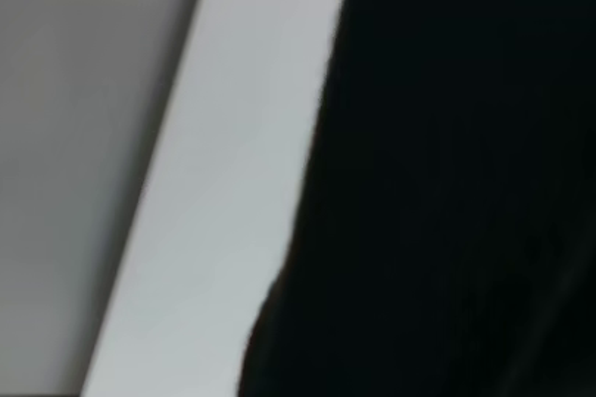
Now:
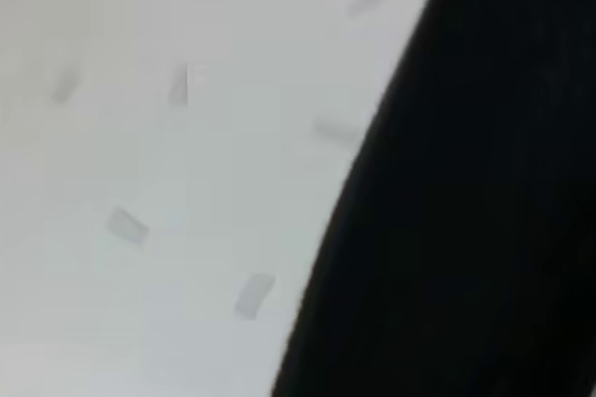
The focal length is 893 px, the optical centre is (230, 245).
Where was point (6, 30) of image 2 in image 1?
out of view
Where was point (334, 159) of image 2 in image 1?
out of view
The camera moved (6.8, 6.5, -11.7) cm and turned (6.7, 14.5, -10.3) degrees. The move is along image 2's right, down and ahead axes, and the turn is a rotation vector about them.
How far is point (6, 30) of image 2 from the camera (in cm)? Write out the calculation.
In image 1: out of view, so can't triangulate
Estimated depth: about 66.3 cm
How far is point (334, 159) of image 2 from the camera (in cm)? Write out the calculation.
In image 1: out of view, so can't triangulate
Estimated depth: about 56.6 cm
